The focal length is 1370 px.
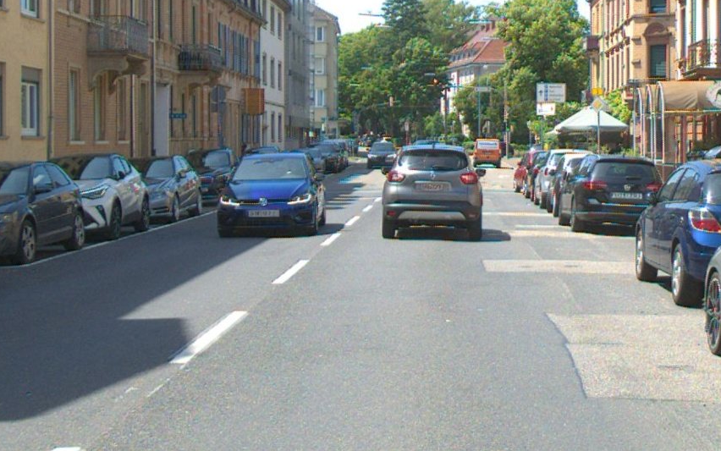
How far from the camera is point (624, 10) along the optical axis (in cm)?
7273

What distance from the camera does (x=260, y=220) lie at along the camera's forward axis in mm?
24822

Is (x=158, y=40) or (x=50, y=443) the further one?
(x=158, y=40)

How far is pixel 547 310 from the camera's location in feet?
44.7

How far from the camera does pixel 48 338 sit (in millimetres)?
11817

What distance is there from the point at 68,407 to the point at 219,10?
54330mm

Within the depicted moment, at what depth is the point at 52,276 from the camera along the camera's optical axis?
18430 millimetres

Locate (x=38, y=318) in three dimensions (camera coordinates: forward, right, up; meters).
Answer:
(13.34, -3.04, -0.84)

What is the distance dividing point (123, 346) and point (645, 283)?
758 cm

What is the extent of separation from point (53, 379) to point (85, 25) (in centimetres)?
3009

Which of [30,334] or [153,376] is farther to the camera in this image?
[30,334]

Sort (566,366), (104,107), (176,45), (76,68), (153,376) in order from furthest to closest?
(176,45) → (104,107) → (76,68) → (566,366) → (153,376)

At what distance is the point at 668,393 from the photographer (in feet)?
29.1

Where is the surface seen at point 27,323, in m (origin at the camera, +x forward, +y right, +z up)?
(12.89, -3.03, -0.85)

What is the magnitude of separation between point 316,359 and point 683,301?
200 inches

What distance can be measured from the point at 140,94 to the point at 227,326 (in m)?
35.0

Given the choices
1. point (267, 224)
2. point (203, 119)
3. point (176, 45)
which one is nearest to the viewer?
point (267, 224)

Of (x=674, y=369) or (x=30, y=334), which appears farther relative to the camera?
(x=30, y=334)

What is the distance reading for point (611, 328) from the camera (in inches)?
479

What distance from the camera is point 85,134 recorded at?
127ft

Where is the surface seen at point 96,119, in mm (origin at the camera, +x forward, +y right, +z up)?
(40759, -7708, 2962)

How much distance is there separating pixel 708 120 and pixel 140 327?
135ft

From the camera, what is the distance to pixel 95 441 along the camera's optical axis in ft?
24.0
